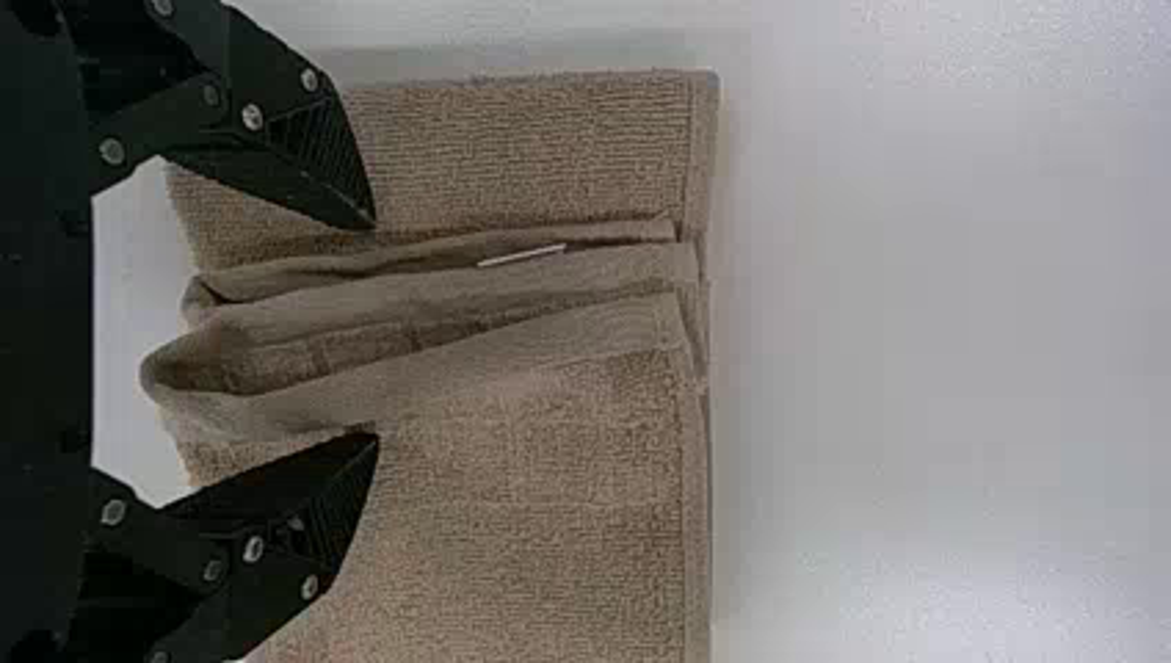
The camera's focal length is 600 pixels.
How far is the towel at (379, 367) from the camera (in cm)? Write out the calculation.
Physical span: about 17.4 cm
Opposite edges: (144, 367), (705, 367)
Apparent span = 705 - 144 = 561 px
Depth = focal length * physical span / apparent span = 600 * 17.4 / 561 = 18.6 cm
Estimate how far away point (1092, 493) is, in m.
0.222
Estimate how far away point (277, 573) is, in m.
0.140
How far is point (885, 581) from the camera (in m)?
0.235
